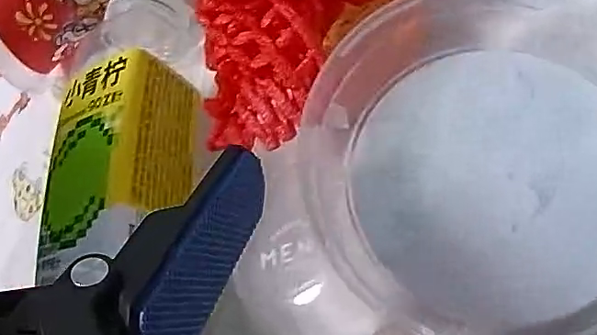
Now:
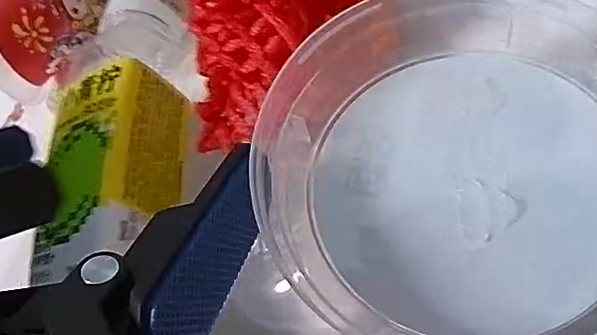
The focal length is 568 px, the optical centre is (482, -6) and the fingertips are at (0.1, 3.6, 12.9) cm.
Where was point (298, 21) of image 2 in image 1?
[313, 11]
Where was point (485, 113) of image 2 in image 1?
[515, 105]
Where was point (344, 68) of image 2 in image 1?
[380, 59]
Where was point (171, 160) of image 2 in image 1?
[180, 158]
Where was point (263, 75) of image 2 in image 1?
[275, 71]
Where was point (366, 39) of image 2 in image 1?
[399, 31]
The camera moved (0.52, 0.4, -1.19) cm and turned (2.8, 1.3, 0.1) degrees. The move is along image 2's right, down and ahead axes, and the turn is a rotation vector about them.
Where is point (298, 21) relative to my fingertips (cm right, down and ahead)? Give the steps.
Match in image 1: (313, 11)
Lens distortion: small
Without the rotation = (313, 11) rotated by (-2.8, -1.3, -0.1) degrees = (298, 39)
Shift in y = 39 - 21 = 18 px
Pixels from centre = 39 - (-6) = 45 px
Depth = (focal length × move down - pixels from centre × move ahead) / shift = (568 × 0.4 - 45 × (-1.19)) / 18 = (227.2 - (-53.55)) / 18 = 280.75 / 18 = 15.6 cm
Right of the camera ≈ -5.2 cm
Down from the camera ≈ 0.8 cm
From the fingertips = (right, down, depth) - fingertips = (-5.2, 0.8, 15.6) - (0.1, 3.6, 12.9) = (-5.3, -2.8, 2.7) cm
If I closed now, would that point be between the fingertips? no
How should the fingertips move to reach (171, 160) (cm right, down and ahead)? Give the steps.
Match in image 1: (180, 158)
Lens distortion: too large to triangulate
Estimated depth ≈ 18.2 cm
Right of the camera ≈ -11.6 cm
Down from the camera ≈ 6.2 cm
From the fingertips = (right, down, depth) - fingertips = (-11.6, 6.2, 18.2) - (0.1, 3.6, 12.9) = (-11.7, 2.6, 5.3) cm
If I closed now, would that point be between the fingertips? no
